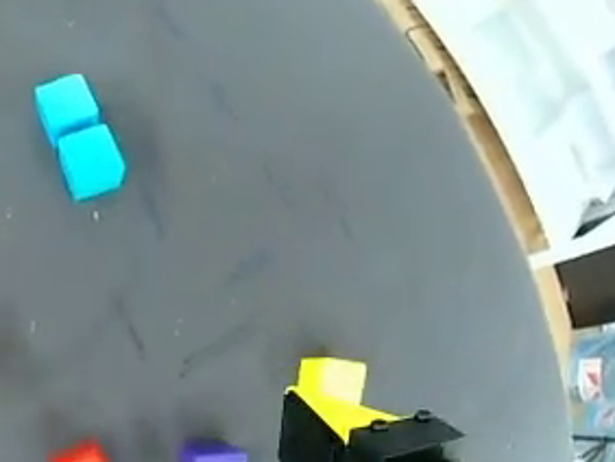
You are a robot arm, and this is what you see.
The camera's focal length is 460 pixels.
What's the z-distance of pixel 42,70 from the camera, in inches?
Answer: 10.0 inches from the camera.
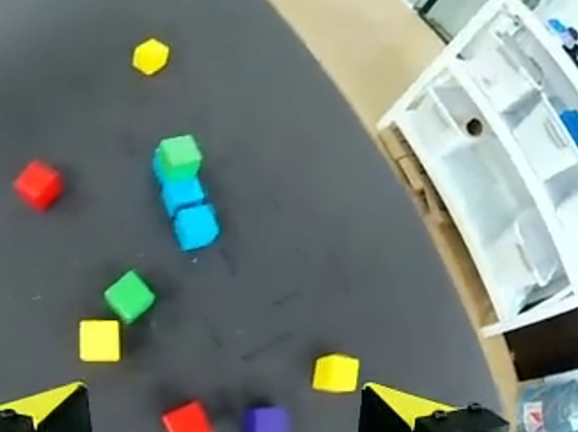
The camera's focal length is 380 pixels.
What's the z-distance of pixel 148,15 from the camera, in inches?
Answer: 19.2 inches from the camera.
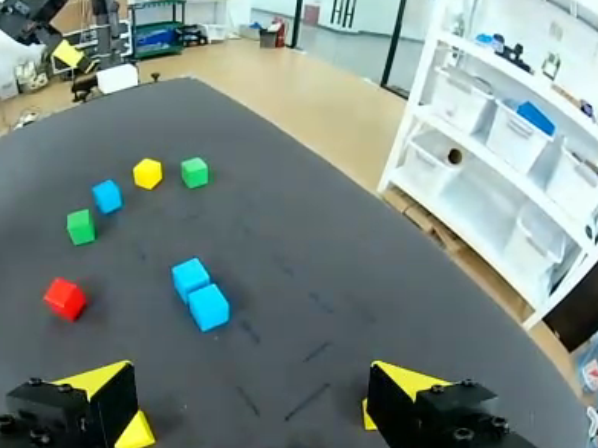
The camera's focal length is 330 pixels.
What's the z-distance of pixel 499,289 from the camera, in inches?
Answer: 55.9 inches from the camera.
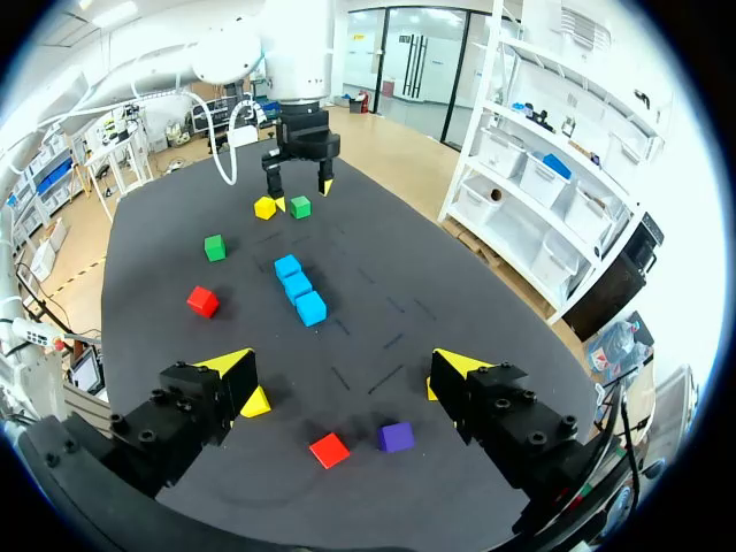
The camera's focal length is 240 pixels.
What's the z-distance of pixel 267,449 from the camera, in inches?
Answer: 8.0 inches from the camera.
